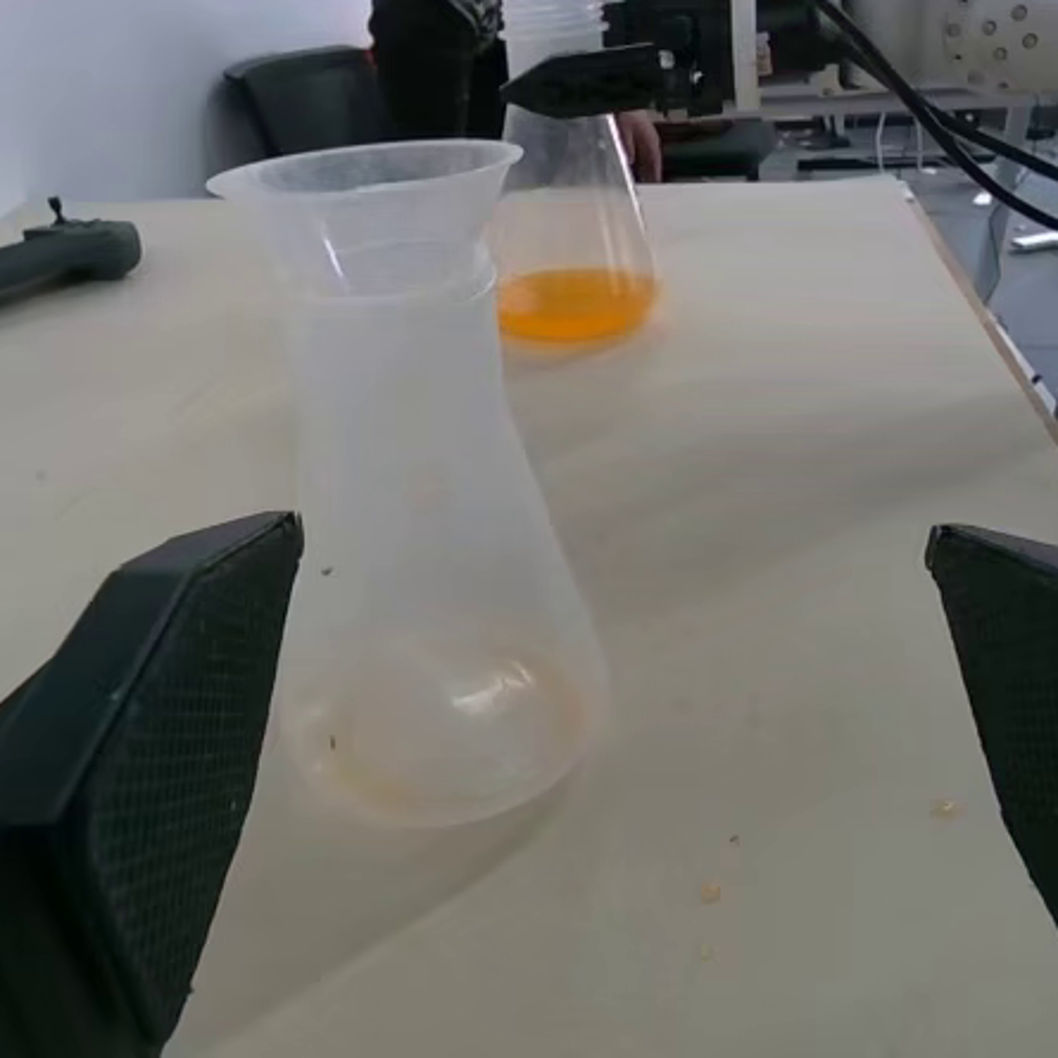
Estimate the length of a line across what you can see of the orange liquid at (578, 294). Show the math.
Real size ~ 3.7 cm
Opposite edges: (578, 269), (578, 341)
Apparent size = 341 - 269 = 72 px
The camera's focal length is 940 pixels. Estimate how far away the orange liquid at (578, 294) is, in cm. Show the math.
Distance from the camera = focal length * real size / apparent size = 940 * 3.7 / 72 = 48.3 cm
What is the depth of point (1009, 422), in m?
0.39
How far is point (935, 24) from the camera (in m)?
0.36
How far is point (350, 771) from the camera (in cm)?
24.4
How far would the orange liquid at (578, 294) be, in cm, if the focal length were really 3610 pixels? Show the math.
Distance from the camera = focal length * real size / apparent size = 3610 * 3.7 / 72 = 185.5 cm
